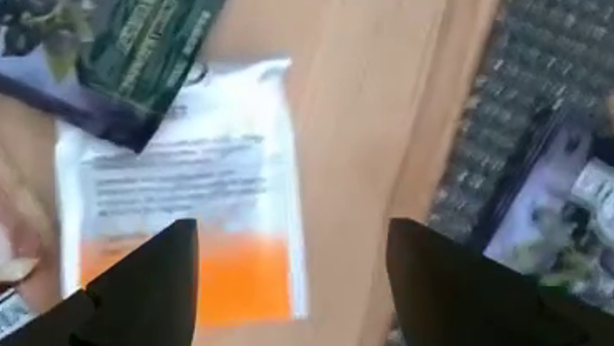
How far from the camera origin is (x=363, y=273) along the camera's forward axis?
15.6 cm

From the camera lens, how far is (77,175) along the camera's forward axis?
0.456 ft

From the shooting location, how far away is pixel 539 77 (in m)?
0.168

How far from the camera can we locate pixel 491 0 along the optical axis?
0.166m

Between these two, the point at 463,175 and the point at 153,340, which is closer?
the point at 153,340

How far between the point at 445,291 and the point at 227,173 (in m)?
0.079

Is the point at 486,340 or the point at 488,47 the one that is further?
the point at 488,47

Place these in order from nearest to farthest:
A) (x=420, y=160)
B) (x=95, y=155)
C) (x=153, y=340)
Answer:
1. (x=153, y=340)
2. (x=95, y=155)
3. (x=420, y=160)

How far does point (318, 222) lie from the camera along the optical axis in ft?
0.507

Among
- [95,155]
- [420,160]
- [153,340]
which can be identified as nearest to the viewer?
[153,340]

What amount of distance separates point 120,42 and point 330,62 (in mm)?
59

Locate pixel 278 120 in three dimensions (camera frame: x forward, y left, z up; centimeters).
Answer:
(15.1, 0.8, 1.5)

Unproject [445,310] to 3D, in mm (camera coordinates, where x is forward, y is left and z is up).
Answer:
(86, -20, -21)

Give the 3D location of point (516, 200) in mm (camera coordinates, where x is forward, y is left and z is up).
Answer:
(163, -59, -8)

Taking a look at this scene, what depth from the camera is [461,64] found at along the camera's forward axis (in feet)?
0.538

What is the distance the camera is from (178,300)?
8.5cm

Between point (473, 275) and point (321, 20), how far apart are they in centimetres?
9.7

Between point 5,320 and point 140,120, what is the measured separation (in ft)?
0.206

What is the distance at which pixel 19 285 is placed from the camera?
0.136 metres

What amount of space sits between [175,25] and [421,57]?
72mm

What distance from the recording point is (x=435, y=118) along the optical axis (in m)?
0.162

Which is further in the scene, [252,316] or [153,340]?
[252,316]

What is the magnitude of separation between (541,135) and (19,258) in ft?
0.495
